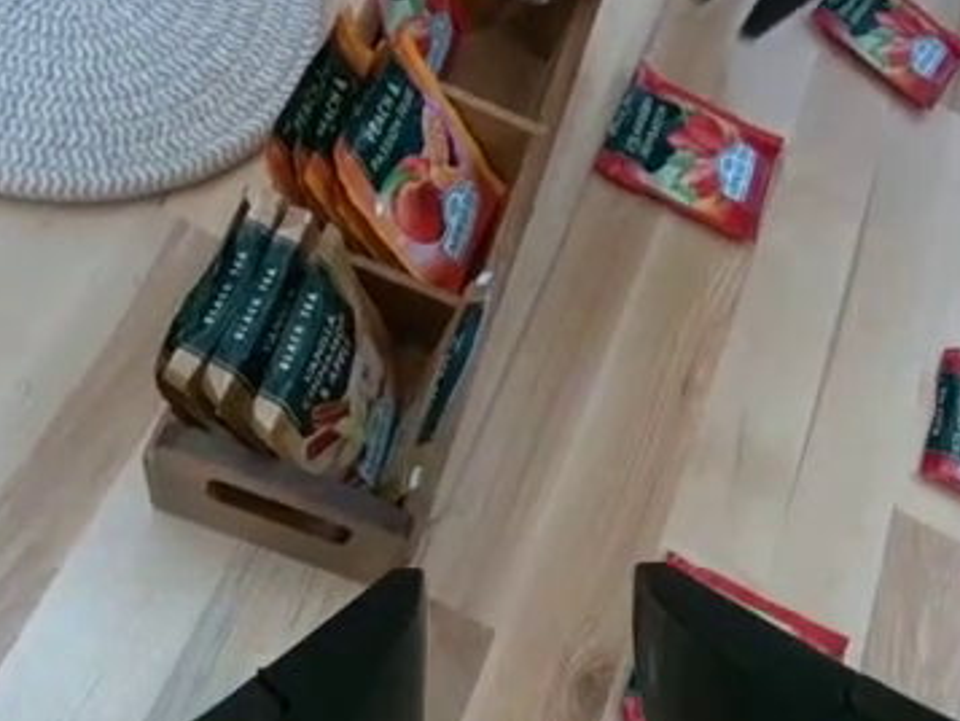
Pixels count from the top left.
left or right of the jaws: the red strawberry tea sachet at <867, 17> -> right
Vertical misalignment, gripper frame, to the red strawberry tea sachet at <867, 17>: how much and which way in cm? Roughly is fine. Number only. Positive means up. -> +12
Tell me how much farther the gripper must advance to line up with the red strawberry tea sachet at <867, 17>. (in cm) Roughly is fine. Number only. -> 39
